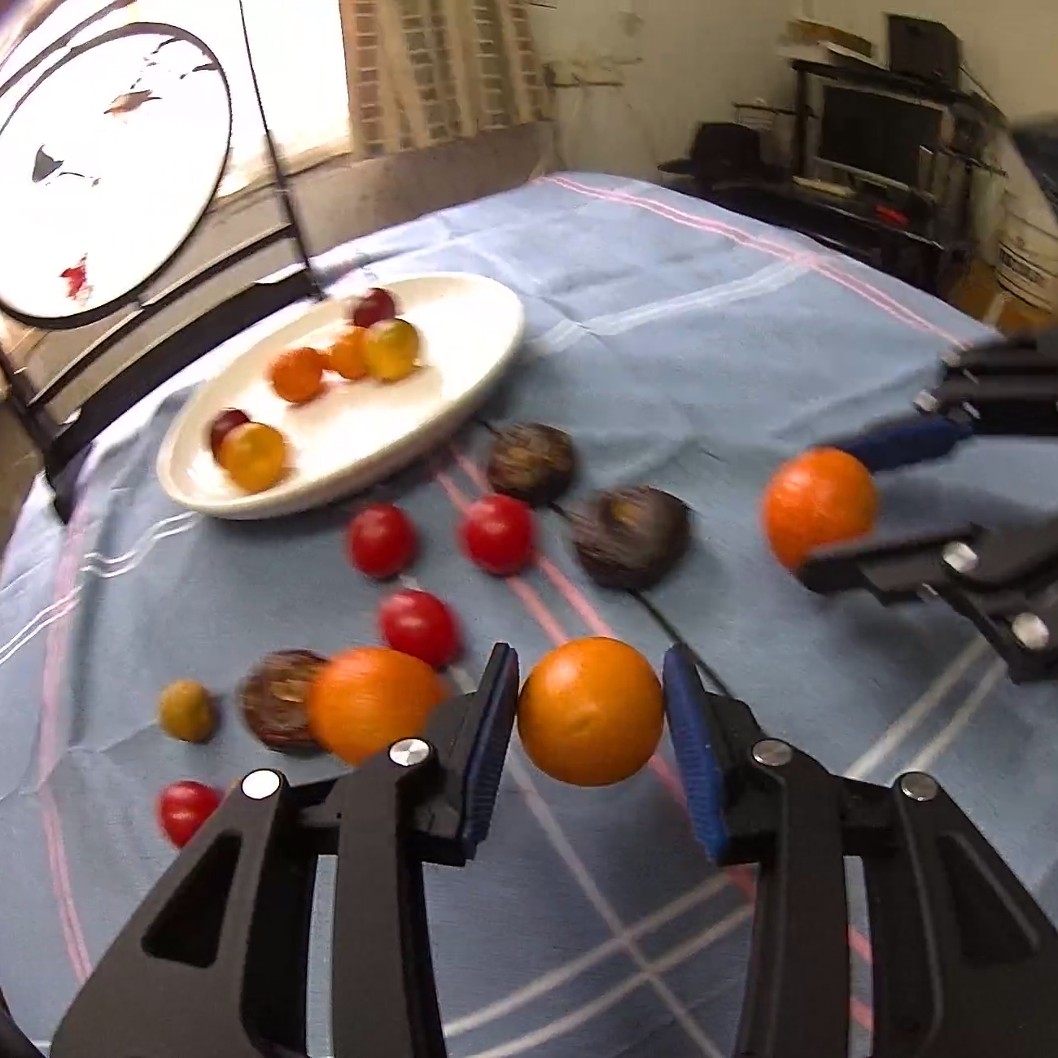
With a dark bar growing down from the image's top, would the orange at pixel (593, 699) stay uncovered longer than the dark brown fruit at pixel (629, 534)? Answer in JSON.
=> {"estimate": "yes"}
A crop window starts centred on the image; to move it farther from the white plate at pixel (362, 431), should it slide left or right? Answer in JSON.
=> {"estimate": "right"}
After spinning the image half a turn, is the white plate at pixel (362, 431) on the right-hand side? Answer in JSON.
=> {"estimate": "yes"}
